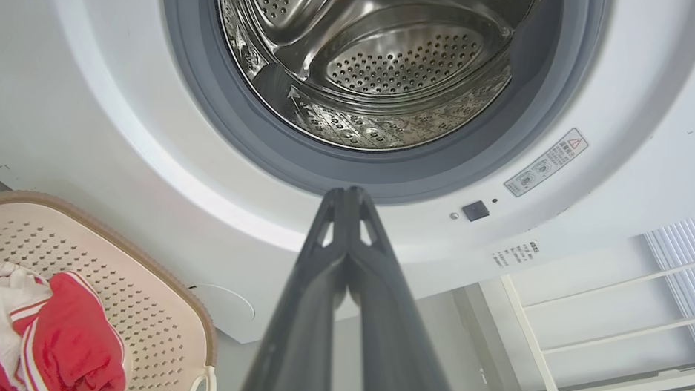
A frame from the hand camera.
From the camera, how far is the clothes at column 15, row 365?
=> 0.343 m
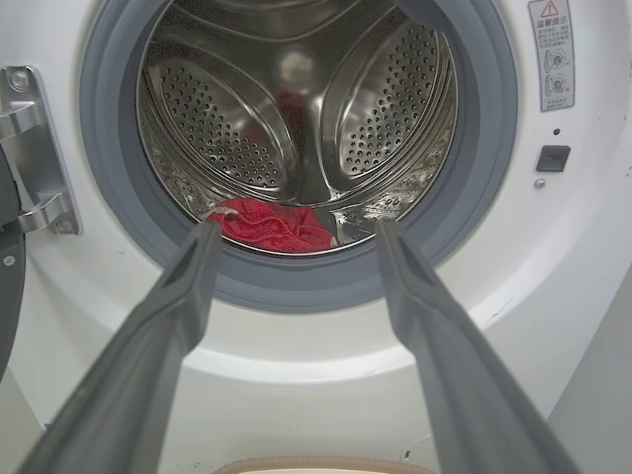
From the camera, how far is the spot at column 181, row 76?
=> 0.662 m
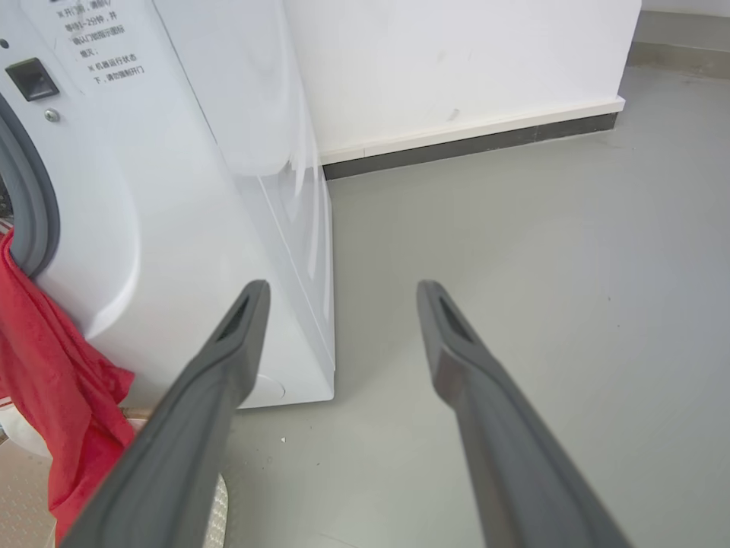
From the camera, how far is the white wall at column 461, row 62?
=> 0.774 m
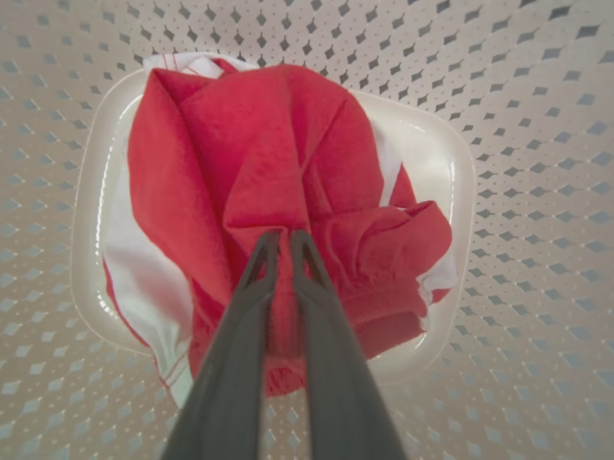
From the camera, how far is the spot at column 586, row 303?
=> 0.139 m
